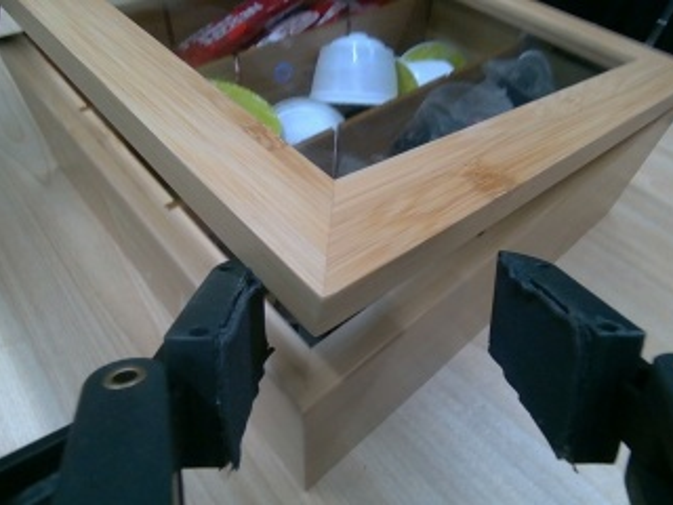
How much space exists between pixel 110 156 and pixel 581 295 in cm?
15.1

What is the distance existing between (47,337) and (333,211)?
0.550 feet

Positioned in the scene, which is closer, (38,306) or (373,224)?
(373,224)

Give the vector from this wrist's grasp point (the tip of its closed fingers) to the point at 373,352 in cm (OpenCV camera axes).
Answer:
(0.0, 2.0, 0.8)

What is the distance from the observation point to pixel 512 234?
0.497 feet

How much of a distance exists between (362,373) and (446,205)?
0.054 meters

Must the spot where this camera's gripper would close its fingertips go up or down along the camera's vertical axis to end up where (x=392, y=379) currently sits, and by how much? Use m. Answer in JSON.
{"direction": "down", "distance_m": 0.035}

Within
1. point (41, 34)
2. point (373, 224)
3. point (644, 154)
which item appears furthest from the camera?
point (644, 154)

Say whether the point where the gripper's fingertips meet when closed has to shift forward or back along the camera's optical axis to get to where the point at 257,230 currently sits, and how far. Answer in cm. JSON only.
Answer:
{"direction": "back", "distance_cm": 3.0}

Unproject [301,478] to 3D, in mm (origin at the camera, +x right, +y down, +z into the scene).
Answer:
(-11, 75, 151)

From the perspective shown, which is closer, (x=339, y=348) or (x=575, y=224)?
(x=339, y=348)

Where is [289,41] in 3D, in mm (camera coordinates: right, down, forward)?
(-23, -105, 227)

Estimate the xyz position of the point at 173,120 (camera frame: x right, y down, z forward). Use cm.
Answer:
(-3.7, -3.0, 10.5)

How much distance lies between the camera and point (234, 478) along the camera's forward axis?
162 millimetres

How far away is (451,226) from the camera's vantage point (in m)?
0.090

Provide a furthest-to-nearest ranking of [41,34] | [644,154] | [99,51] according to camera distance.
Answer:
[644,154] > [41,34] > [99,51]

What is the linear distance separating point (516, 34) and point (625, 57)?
0.057 metres

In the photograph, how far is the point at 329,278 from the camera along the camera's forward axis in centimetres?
7.6

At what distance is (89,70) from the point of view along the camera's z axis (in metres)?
0.127

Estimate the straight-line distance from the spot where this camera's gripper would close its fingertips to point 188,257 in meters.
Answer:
0.050

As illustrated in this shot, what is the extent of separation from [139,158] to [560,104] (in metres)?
0.147

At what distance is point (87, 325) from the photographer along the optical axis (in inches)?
7.82

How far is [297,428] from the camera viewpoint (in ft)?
0.372

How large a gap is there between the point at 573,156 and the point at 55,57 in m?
0.175

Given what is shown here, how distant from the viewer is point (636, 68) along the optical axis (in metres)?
0.197

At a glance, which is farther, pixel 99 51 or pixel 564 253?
pixel 564 253

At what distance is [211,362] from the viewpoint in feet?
0.218
